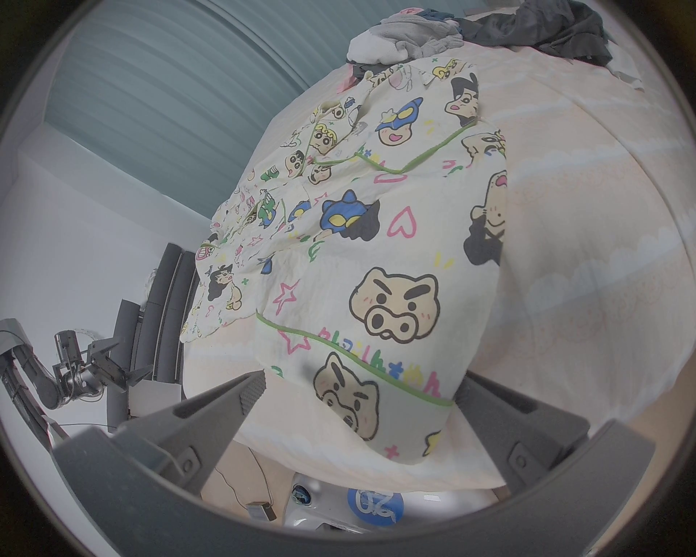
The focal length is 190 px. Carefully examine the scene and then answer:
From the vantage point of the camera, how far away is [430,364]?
0.259 feet

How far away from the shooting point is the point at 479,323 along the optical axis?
0.07 meters

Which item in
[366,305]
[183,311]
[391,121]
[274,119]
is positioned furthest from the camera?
[183,311]

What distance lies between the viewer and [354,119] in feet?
0.67

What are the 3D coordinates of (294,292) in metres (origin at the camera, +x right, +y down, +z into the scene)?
(-0.039, 0.010, 0.133)

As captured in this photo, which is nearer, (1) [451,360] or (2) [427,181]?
(1) [451,360]

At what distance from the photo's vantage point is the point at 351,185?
0.14 meters

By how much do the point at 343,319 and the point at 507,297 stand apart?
8.6 cm

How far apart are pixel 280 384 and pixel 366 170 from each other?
19.4 centimetres

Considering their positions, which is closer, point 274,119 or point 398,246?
point 398,246

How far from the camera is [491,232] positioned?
7.8 cm

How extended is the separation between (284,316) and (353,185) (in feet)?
0.37

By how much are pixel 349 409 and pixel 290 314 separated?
0.242 ft

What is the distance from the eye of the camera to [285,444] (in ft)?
0.37

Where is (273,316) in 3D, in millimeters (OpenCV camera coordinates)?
(-56, 29, 134)

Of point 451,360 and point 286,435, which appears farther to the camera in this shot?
point 286,435

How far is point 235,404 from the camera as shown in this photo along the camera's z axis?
0.06 m

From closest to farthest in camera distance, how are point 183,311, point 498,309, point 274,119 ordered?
point 498,309, point 274,119, point 183,311

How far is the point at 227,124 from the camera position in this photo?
3.350 ft

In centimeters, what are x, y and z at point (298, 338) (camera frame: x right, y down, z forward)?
(-3.4, 4.1, 12.3)

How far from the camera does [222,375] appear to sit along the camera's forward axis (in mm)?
175

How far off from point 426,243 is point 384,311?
43mm

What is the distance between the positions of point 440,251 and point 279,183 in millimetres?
265
